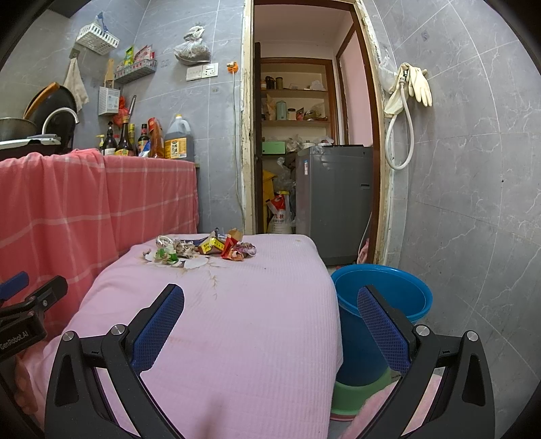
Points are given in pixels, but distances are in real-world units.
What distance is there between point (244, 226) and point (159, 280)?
0.703m

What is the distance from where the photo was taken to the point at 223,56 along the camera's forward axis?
78.7 cm

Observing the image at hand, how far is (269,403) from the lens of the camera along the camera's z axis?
0.130 m

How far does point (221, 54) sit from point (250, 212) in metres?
0.862

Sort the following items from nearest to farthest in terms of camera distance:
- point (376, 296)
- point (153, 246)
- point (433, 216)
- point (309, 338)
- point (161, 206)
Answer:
point (376, 296) → point (309, 338) → point (153, 246) → point (161, 206) → point (433, 216)

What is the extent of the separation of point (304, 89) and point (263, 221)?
4.954 feet

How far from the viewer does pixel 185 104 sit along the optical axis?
0.853m

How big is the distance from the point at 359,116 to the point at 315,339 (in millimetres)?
1830

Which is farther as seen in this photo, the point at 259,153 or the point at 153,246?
the point at 259,153

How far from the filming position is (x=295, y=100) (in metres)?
2.035

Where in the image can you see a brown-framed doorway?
(368, 101)

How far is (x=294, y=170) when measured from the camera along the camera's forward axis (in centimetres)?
184.2

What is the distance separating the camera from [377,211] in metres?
1.021

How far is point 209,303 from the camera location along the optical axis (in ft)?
0.849

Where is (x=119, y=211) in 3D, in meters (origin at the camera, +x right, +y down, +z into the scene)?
(-0.360, -0.033, 0.407)

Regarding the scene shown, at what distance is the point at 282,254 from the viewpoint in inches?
16.56

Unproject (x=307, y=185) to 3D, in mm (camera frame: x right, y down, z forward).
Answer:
(263, -267, 1367)

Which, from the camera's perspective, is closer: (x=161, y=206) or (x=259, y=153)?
(x=161, y=206)
